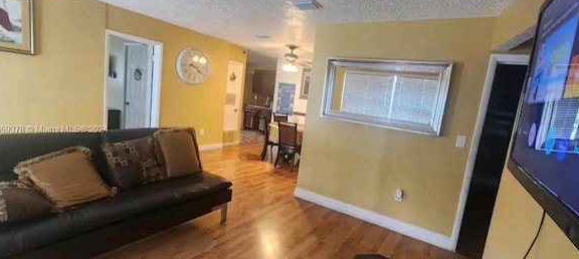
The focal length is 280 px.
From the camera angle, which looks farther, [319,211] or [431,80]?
[319,211]

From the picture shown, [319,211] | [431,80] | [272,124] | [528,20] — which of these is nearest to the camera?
[528,20]

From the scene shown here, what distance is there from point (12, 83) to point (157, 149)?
80.5 inches

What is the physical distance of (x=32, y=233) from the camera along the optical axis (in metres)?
1.62

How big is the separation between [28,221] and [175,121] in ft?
11.5

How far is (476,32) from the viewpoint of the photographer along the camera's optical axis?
259 centimetres

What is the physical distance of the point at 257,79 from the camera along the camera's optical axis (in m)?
9.64

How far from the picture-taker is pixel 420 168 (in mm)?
2945

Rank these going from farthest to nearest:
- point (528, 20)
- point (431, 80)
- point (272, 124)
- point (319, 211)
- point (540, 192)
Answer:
point (272, 124) > point (319, 211) > point (431, 80) > point (528, 20) > point (540, 192)

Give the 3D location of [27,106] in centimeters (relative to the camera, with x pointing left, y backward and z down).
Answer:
(303, -338, -26)

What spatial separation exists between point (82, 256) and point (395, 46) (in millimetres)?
3225

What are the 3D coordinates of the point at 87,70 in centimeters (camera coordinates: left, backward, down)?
(264, -380, -77)

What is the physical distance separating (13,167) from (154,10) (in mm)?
2652

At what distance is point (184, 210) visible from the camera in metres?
2.43

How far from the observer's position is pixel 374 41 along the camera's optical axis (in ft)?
10.3

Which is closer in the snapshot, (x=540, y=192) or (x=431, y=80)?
(x=540, y=192)

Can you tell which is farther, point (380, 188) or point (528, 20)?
point (380, 188)

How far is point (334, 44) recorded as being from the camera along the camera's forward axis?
11.3 feet

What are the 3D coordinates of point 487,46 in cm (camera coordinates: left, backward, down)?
(-184, -255, -77)

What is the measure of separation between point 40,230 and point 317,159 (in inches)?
107

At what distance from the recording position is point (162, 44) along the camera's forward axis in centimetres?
462

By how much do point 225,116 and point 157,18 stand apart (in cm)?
252

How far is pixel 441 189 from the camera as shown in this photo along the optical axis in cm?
285
